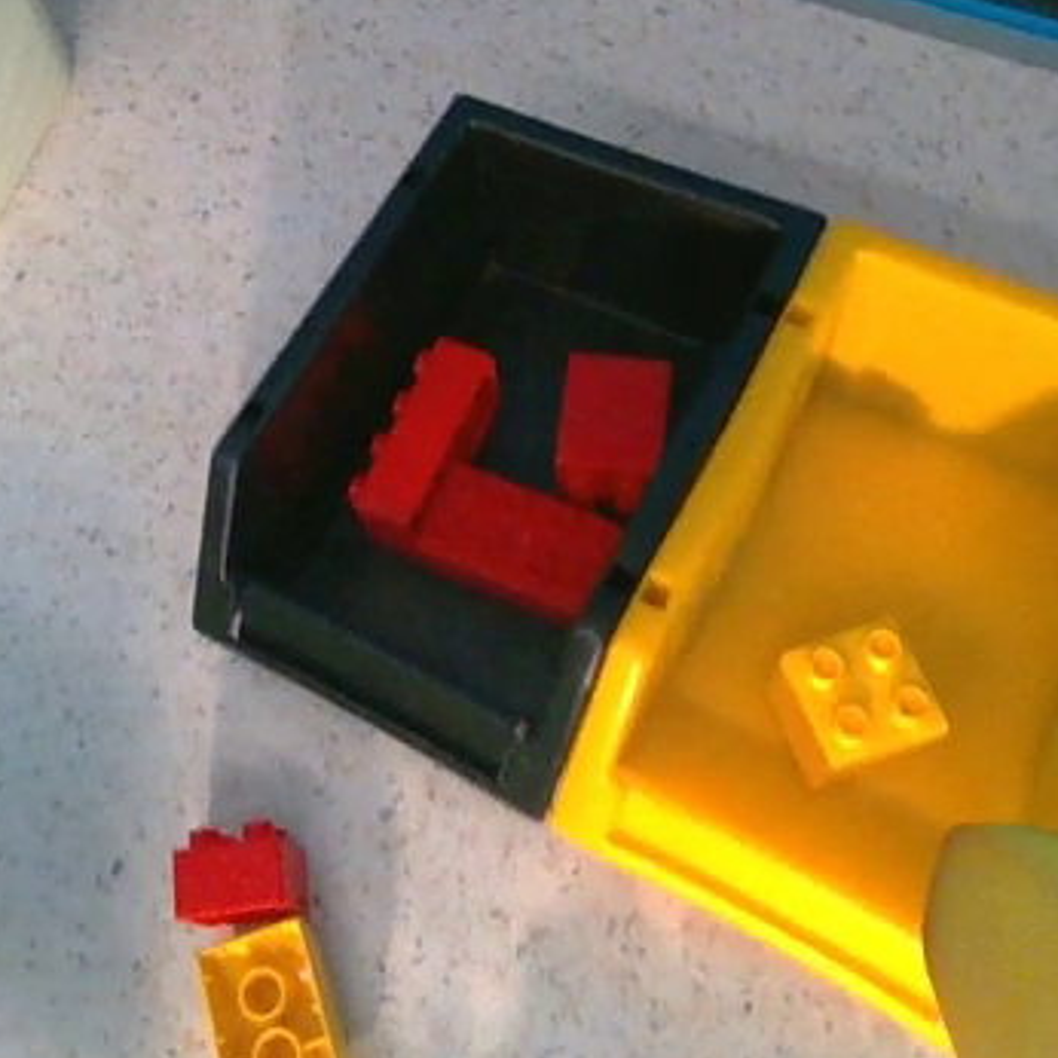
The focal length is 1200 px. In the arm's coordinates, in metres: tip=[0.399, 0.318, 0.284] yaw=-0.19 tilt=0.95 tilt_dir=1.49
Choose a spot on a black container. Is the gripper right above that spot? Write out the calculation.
Black container: at (533, 243)
Going straight down, the gripper lands at: (546, 1023)
Gap right in the picture: about 0.014 m
Gap up in the picture: about 0.240 m
Picture right, in the arm's axes = (cos(yaw), sin(yaw)) = (cos(-0.19), sin(-0.19)) = (0.982, -0.189)
Picture up, in the arm's axes = (-sin(yaw), cos(yaw)) = (0.189, 0.982)
Move = gap right * picture right + gap up * picture up = 0.014 * (0.982, -0.189) + 0.240 * (0.189, 0.982) = (0.059, 0.233) m
Goal = tip + move = (0.399, 0.318) + (0.059, 0.233) = (0.458, 0.551) m
Length of the move = sqrt(0.059^2 + 0.233^2) = 0.240 m
Lined up (within 0.02 m)? 0.240 >= 0.02, so no
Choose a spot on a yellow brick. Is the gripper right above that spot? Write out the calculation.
Yellow brick: at (857, 707)
Going straight down, the gripper lands at: (546, 1023)
Gap right in the picture: about 0.087 m
Gap up in the picture: about 0.071 m
Picture right, in the arm's axes = (cos(yaw), sin(yaw)) = (cos(-0.19), sin(-0.19)) = (0.982, -0.189)
Picture up, in the arm's axes = (-sin(yaw), cos(yaw)) = (0.189, 0.982)
Move = gap right * picture right + gap up * picture up = 0.087 * (0.982, -0.189) + 0.071 * (0.189, 0.982) = (0.099, 0.053) m
Goal = tip + move = (0.399, 0.318) + (0.099, 0.053) = (0.498, 0.371) m
Length of the move = sqrt(0.099^2 + 0.053^2) = 0.112 m
Lined up (within 0.02 m)? 0.112 >= 0.02, so no
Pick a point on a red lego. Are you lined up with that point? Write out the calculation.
Red lego: at (233, 879)
Going straight down, the gripper lands at: (546, 1023)
Gap right in the picture: about -0.082 m
Gap up in the picture: about 0.037 m
Picture right, in the arm's axes = (cos(yaw), sin(yaw)) = (cos(-0.19), sin(-0.19)) = (0.982, -0.189)
Picture up, in the arm's axes = (-sin(yaw), cos(yaw)) = (0.189, 0.982)
Move = gap right * picture right + gap up * picture up = -0.082 * (0.982, -0.189) + 0.037 * (0.189, 0.982) = (-0.074, 0.052) m
Goal = tip + move = (0.399, 0.318) + (-0.074, 0.052) = (0.325, 0.370) m
Length of the move = sqrt((-0.074)^2 + 0.052^2) = 0.090 m
Lined up (within 0.02 m)? 0.090 >= 0.02, so no
